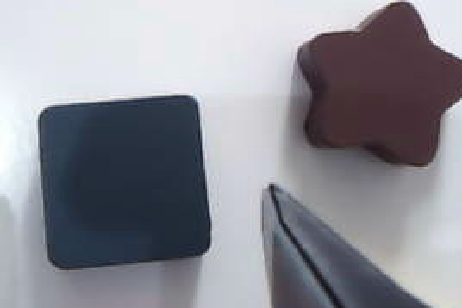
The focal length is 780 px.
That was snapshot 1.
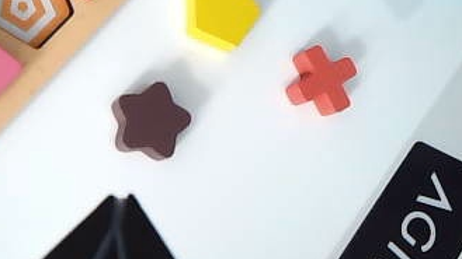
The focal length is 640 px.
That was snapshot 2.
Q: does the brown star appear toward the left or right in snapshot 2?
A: left
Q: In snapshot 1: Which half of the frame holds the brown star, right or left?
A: right
